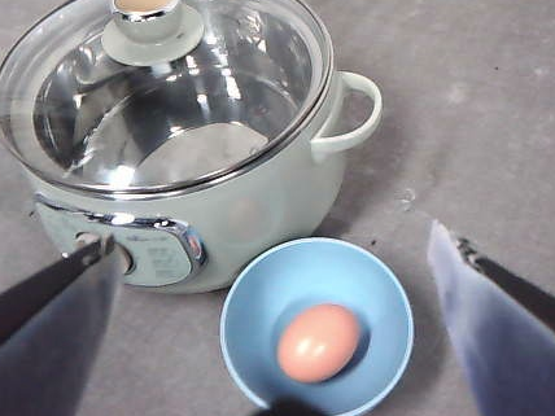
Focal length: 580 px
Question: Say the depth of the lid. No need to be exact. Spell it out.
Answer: Twenty inches

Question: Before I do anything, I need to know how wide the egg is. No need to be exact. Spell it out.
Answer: Two inches

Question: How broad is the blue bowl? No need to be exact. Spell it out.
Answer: Five inches

